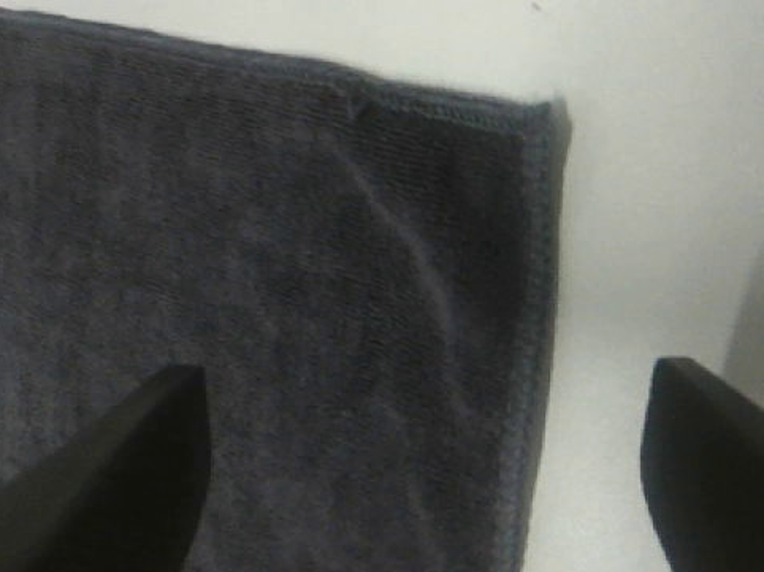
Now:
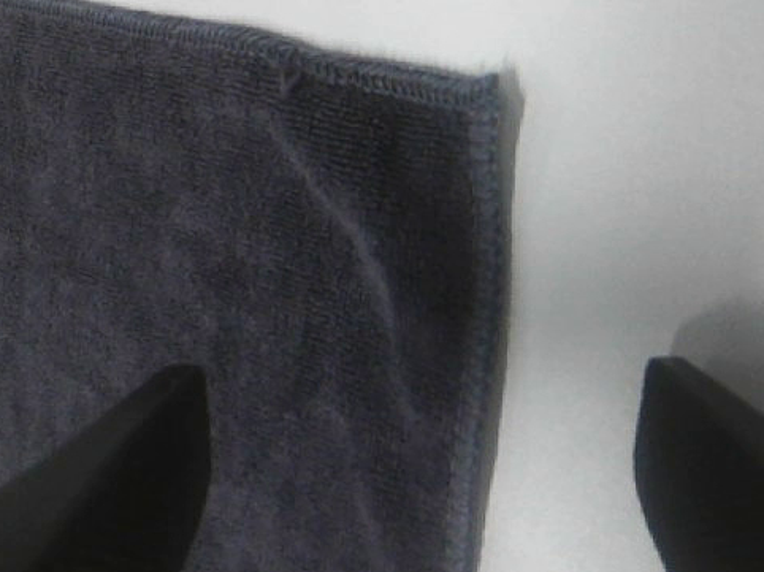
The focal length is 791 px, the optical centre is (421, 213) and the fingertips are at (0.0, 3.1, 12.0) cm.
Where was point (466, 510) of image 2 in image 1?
[514, 499]
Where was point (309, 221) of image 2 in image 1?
[370, 233]
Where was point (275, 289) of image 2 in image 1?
[336, 296]
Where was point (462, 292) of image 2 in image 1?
[513, 297]
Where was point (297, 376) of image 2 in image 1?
[354, 376]
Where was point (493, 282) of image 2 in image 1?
[542, 289]
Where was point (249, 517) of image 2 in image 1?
[305, 509]
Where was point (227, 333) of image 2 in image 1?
[288, 337]
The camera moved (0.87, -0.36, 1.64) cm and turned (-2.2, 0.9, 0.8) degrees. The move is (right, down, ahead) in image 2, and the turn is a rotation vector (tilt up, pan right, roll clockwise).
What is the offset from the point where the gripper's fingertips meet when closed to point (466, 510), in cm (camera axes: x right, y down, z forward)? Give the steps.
In image 1: (514, 499)
Lens distortion: small
Without the rotation = (514, 499) rotated by (2.2, -0.9, -0.8) degrees = (504, 463)
Parallax in y = 463 - 510 = -47 px
Pixels from centre = 463 - 213 = 250 px
Depth = (focal length * move down - pixels from centre * move ahead) / parallax = (791 * (-0.36) - 250 * 1.64) / (-47) = (-284.76 - 410) / (-47) = -694.76 / (-47) = 14.8 cm
Right of the camera = (x - centre x) * depth / focal length = (466 - 421) * 14.8 / 791 = 0.8 cm
Down from the camera = (y - centre y) * depth / focal length = (510 - 213) * 14.8 / 791 = 5.6 cm
Offset = (right, down, depth) - fingertips = (0.8, 5.6, 14.8) - (0.0, 3.1, 12.0) = (0.8, 2.5, 2.8) cm
Would the fingertips close on that exact spot? no
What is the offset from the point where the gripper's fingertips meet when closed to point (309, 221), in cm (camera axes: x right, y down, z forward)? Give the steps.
In image 1: (370, 233)
Lens distortion: small
Without the rotation = (370, 233) rotated by (2.2, -0.9, -0.8) degrees = (358, 203)
Parallax in x = 358 - 309 = 49 px
Pixels from centre = 358 - 421 = -63 px
Depth = (focal length * move right - pixels from centre * move ahead) / parallax = (791 * 0.87 - (-63) * 1.64) / 49 = (688.17 - (-103.32)) / 49 = 791.49 / 49 = 16.2 cm
Right of the camera = (x - centre x) * depth / focal length = (309 - 421) * 16.2 / 791 = -2.3 cm
Down from the camera = (y - centre y) * depth / focal length = (221 - 213) * 16.2 / 791 = 0.2 cm
Offset = (right, down, depth) - fingertips = (-2.3, 0.2, 16.2) - (0.0, 3.1, 12.0) = (-2.3, -2.9, 4.2) cm
Would the fingertips close on that exact spot? no
